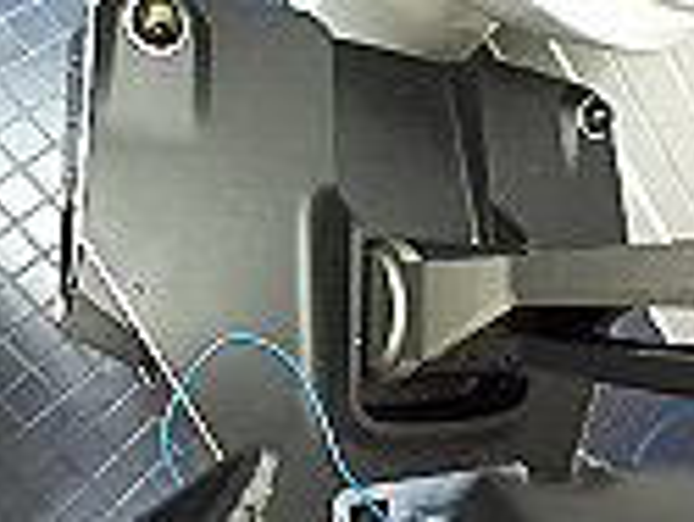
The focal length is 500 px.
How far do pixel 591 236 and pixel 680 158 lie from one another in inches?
15.62

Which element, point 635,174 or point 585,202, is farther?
point 635,174

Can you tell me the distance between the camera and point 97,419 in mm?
634

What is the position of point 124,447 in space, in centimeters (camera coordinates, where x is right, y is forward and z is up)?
(-30.0, 64.7, -25.1)

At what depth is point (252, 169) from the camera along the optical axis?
0.444m

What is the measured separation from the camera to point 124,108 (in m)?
0.406

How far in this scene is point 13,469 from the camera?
589mm

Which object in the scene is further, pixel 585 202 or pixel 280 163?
pixel 585 202

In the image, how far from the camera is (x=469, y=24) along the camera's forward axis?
2.149ft

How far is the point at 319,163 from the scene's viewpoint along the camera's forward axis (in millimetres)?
472

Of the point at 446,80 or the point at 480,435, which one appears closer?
the point at 480,435

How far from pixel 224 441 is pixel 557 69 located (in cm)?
94.4

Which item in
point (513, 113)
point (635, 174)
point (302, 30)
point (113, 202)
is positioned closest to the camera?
point (113, 202)

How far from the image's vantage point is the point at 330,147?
1.578 ft

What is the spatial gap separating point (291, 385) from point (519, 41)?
857 mm

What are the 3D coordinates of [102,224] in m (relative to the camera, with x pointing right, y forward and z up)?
(-0.191, 0.379, 0.028)

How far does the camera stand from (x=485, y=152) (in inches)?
22.60

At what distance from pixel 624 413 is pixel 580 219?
679 millimetres

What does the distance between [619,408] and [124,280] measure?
3.510 ft

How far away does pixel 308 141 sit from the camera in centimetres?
47.4

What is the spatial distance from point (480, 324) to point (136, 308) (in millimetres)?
255

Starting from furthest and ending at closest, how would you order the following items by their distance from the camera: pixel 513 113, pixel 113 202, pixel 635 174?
pixel 635 174, pixel 513 113, pixel 113 202

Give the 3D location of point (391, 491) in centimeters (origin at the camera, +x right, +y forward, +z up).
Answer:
(4.0, 44.6, -20.9)
